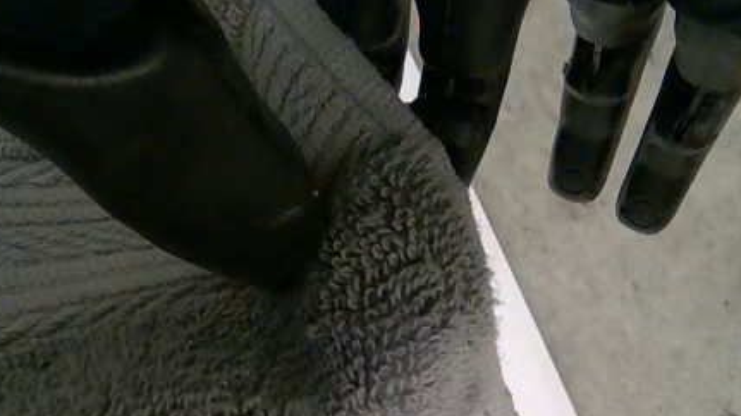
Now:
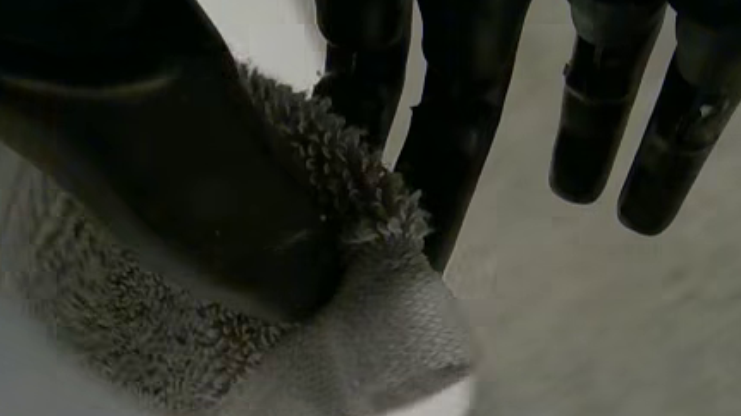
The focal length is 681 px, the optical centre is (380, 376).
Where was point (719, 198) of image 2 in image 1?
out of view
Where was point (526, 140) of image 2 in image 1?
out of view
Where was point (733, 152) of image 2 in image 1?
out of view
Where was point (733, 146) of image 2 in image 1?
out of view
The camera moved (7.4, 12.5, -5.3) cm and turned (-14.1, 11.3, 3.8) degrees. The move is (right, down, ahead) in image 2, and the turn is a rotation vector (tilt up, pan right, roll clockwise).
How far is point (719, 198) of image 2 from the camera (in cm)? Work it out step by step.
Match in image 1: out of view, so can't triangulate
Depth by eye: about 56.0 cm
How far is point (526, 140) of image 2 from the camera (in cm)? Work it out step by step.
Match in image 1: out of view, so can't triangulate
Depth by eye: about 59.1 cm
